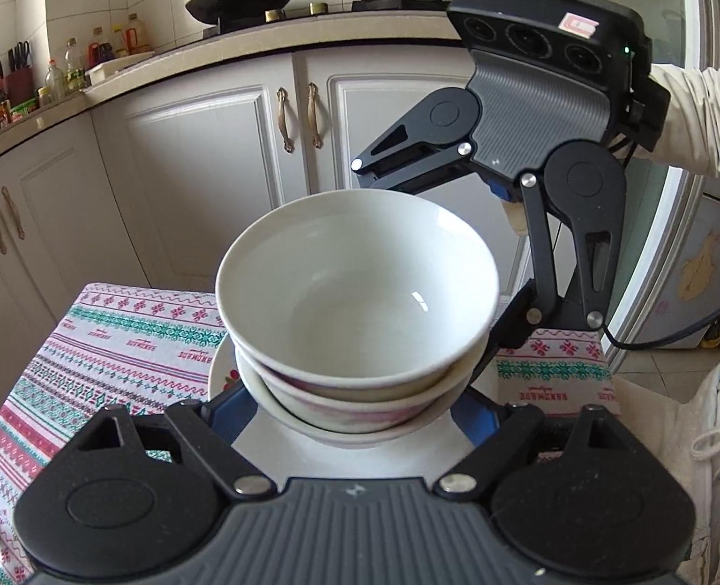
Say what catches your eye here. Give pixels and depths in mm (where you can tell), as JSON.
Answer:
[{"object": "white plate", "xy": [341, 458]}, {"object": "white bowl", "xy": [360, 289], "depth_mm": 176}]

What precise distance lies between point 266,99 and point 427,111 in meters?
0.590

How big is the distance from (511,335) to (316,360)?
8.7 centimetres

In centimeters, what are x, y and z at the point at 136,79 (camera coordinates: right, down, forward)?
(-51.7, -49.9, 57.5)

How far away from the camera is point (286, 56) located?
562 millimetres

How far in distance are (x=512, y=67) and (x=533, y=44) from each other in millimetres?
25

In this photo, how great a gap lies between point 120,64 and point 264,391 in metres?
1.236

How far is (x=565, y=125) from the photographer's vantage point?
5.23 inches

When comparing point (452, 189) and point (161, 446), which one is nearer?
point (161, 446)

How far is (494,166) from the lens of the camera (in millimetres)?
152

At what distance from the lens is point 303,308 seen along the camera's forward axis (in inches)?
6.44

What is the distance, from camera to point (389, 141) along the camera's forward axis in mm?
193

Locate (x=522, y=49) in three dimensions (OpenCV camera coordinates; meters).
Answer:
(0.077, -0.115, 0.122)

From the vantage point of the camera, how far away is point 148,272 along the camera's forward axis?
1.039m

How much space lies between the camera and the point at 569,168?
13.2cm

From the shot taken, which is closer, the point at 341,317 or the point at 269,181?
the point at 341,317

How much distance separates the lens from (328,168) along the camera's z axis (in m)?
0.732

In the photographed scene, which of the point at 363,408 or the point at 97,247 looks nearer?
the point at 363,408
